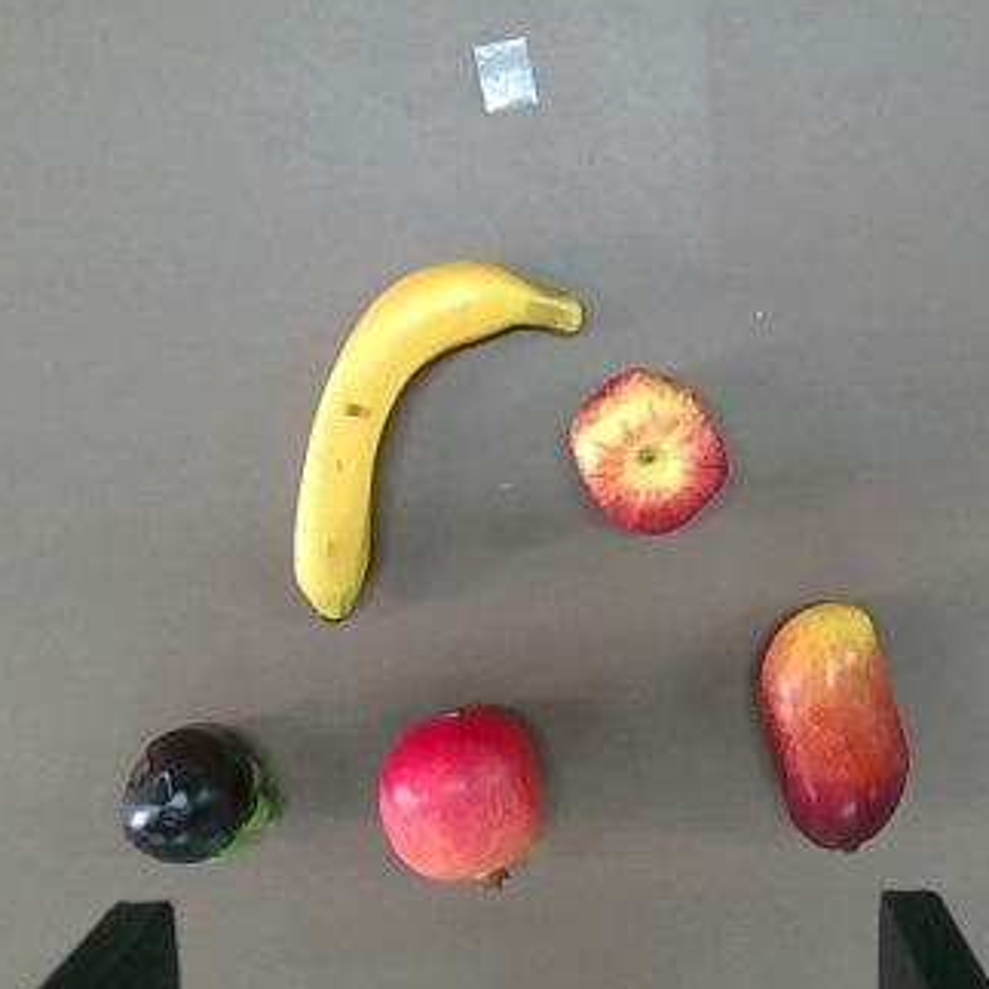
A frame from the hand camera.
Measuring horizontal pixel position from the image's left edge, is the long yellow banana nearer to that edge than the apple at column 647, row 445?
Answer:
yes
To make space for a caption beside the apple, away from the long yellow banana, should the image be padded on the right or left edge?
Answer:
right
